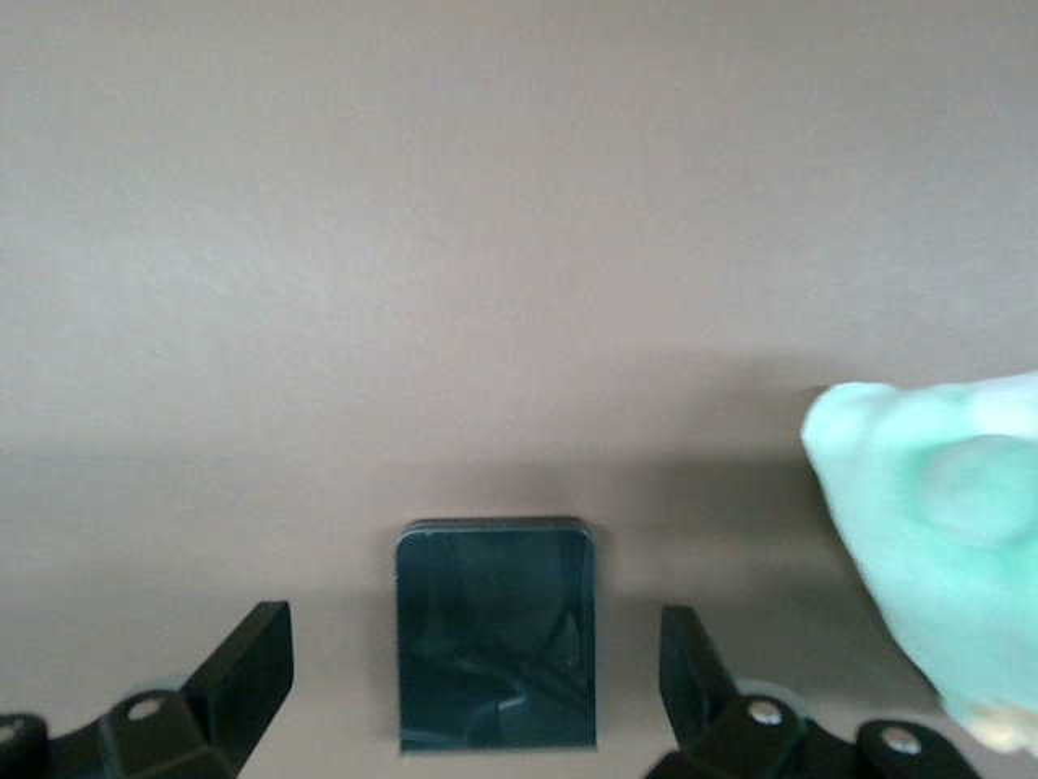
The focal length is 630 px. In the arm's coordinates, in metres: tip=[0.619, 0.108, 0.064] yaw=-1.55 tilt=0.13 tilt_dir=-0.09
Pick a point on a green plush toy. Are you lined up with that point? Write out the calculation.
Green plush toy: pixel (943, 536)
Going straight down, the gripper lands at: (488, 560)
Gap right in the image ≈ 0.124 m
Gap up in the image ≈ 0.019 m
Image right, in the arm's axes = (cos(yaw), sin(yaw)) = (cos(-1.55), sin(-1.55)) = (0.021, -1.000)
Image up, in the arm's axes = (-sin(yaw), cos(yaw)) = (1.000, 0.021)
Move = gap right × image right + gap up × image up = 0.124 × (0.021, -1.000) + 0.019 × (1.000, 0.021) = (0.022, -0.124) m
Goal = tip + move = (0.619, 0.108) + (0.022, -0.124) = (0.641, -0.016) m
Distance to move = √(0.022² + (-0.124)²) = 0.126 m
Lined up (within 0.02 m)? 0.126 ≥ 0.02, so no
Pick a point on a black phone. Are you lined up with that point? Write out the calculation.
Black phone: pixel (495, 633)
Going straight down, the gripper lands at: (488, 560)
Gap right in the image ≈ 0.002 m
Gap up in the image ≈ -0.027 m
Image right, in the arm's axes = (cos(yaw), sin(yaw)) = (cos(-1.55), sin(-1.55)) = (0.021, -1.000)
Image up, in the arm's axes = (-sin(yaw), cos(yaw)) = (1.000, 0.021)
Move = gap right × image right + gap up × image up = 0.002 × (0.021, -1.000) + (-0.027) × (1.000, 0.021) = (-0.027, -0.003) m
Goal = tip + move = (0.619, 0.108) + (-0.027, -0.003) = (0.592, 0.105) m
Distance to move = √((-0.027)² + (-0.003)²) = 0.027 m
Lined up (within 0.02 m)? 0.027 ≥ 0.02, so no
